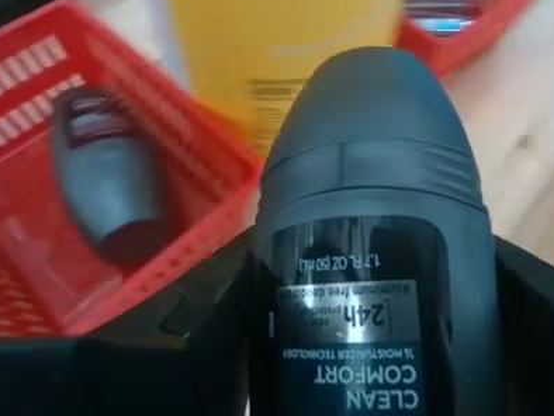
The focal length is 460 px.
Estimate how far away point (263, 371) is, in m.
0.077
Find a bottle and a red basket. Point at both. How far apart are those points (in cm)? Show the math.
Bottle: pixel (376, 318), depth: about 6.8 cm
Red basket: pixel (13, 277), depth: about 20.2 cm
Gap in the image plane: about 15.0 cm
Depth gap = 20.2 - 6.8 = 13.4 cm
Straight-line distance = sqrt(gap in the image plane^2 + depth gap^2) = sqrt(15.0^2 + 13.4^2) = 20.1 cm
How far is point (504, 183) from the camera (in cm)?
24.8
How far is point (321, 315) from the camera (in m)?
0.070
